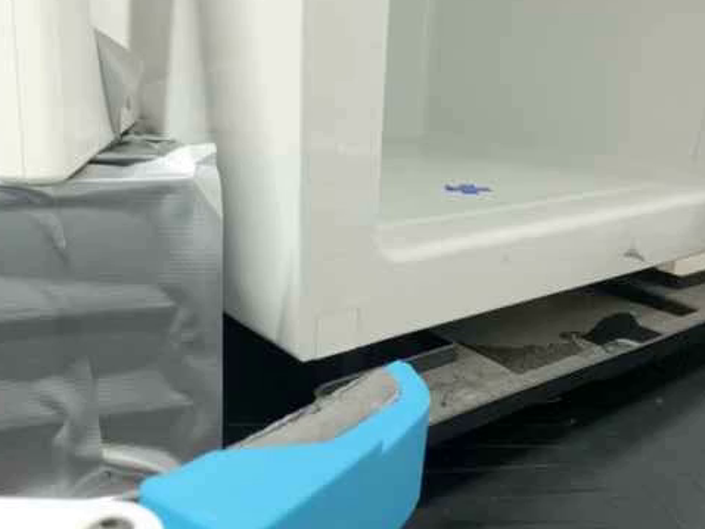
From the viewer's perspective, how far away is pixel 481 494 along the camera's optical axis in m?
0.235

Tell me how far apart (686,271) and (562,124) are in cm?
13.1

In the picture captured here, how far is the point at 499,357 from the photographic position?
0.285 metres

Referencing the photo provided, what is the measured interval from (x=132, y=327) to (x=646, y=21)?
0.364 m

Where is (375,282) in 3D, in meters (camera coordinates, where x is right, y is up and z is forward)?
(0.008, -0.007, 0.239)

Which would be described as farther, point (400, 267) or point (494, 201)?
point (494, 201)

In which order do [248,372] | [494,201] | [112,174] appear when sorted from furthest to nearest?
1. [494,201]
2. [248,372]
3. [112,174]

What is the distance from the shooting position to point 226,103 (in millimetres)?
235

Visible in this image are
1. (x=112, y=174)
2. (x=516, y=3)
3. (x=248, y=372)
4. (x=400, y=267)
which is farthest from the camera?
(x=516, y=3)

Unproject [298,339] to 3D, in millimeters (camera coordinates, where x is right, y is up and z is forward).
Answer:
(-19, -27, 227)

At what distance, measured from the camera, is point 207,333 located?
0.208 meters

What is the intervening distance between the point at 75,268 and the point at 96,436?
59 mm

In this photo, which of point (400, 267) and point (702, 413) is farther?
point (702, 413)

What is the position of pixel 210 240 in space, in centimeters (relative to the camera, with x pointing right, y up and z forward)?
(-4.4, 0.7, 19.9)

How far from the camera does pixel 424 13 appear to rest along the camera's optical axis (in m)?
0.543

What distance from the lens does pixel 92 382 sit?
0.202 metres

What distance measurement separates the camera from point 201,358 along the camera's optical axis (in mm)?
210

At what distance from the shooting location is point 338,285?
229mm

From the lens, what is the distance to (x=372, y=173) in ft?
0.734

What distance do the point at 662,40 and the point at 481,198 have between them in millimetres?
169

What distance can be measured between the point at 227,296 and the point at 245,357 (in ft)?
0.129

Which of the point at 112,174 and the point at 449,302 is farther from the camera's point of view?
the point at 449,302
